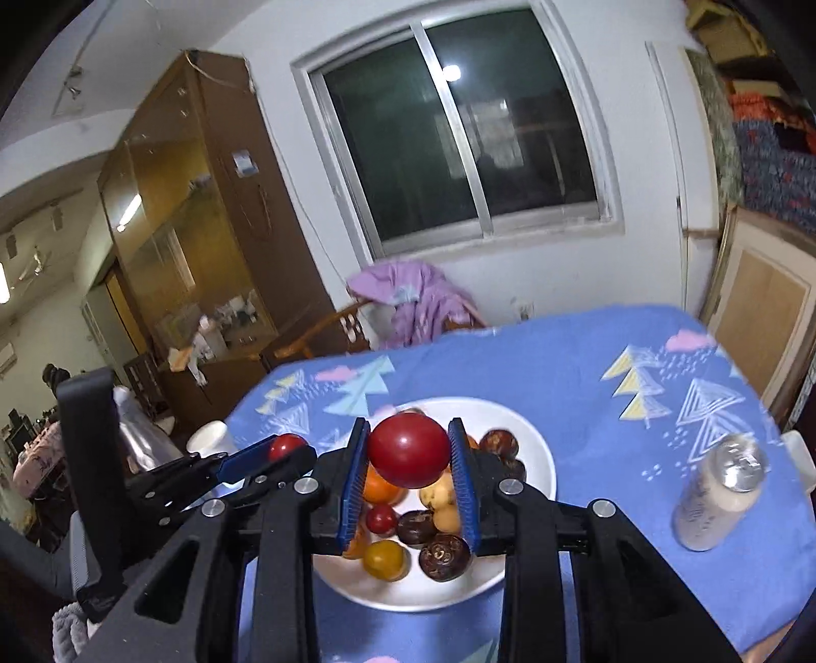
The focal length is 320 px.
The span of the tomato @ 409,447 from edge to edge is 3.0 cm.
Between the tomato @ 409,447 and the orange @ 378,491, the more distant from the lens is the orange.
